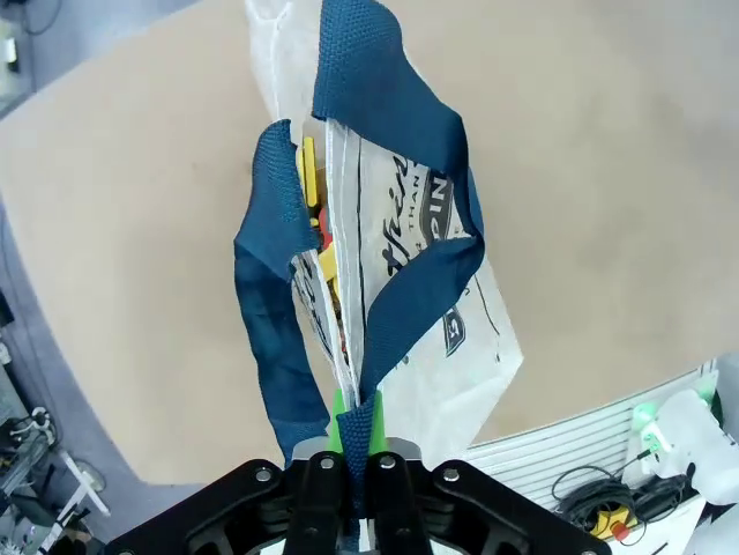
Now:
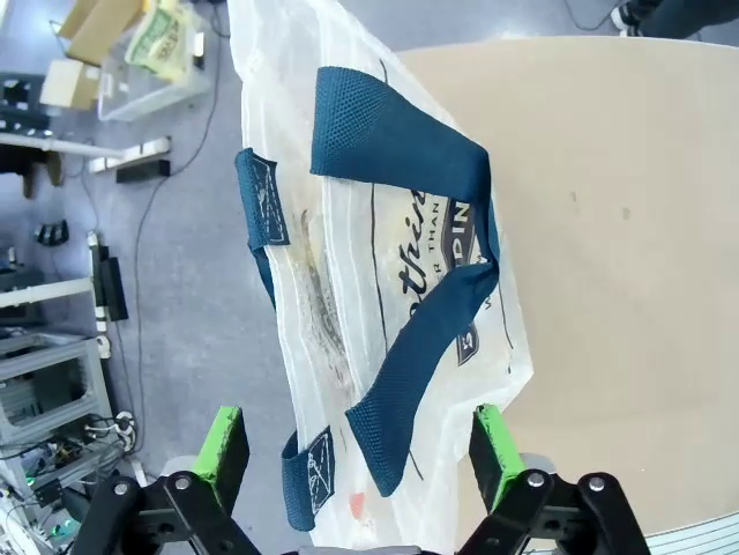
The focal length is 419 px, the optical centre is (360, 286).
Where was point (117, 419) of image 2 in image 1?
[33, 416]
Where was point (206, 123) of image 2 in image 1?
hidden
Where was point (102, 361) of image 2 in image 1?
[5, 367]
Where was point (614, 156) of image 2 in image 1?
[232, 120]
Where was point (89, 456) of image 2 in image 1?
[22, 458]
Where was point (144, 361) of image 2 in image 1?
[39, 355]
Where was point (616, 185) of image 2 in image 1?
[237, 148]
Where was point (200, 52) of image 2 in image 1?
[12, 58]
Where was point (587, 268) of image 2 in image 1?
[227, 234]
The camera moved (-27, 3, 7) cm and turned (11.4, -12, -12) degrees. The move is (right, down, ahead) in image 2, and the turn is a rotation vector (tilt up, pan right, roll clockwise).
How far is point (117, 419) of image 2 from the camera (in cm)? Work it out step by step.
Match in image 1: (33, 416)
Lens distortion: too large to triangulate
Depth by eye ~ 181.0 cm
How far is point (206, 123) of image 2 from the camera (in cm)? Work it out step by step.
Match in image 1: hidden, so can't triangulate
Depth by eye ~ 147.8 cm
